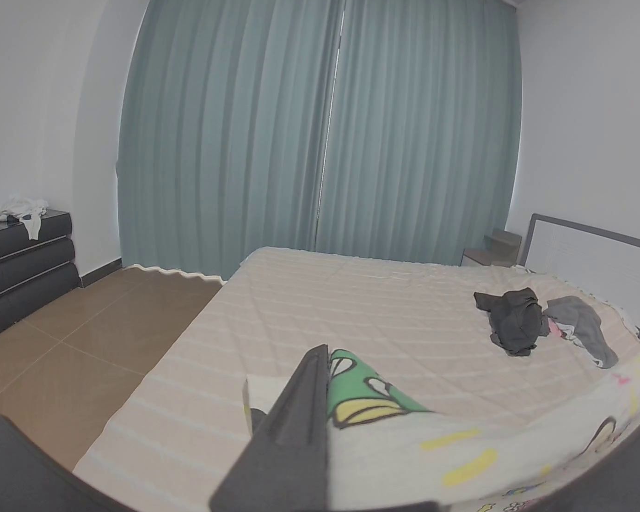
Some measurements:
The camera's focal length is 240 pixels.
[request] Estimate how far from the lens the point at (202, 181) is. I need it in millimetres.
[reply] 1609 mm.
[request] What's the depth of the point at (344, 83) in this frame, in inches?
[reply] 55.2 in.
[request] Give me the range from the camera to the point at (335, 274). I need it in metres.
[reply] 1.218 m.
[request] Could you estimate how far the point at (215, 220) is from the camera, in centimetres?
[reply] 170.5 cm.
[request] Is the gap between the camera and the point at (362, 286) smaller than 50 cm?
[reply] No.
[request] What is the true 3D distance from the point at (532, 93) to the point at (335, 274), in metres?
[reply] 2.222 m.
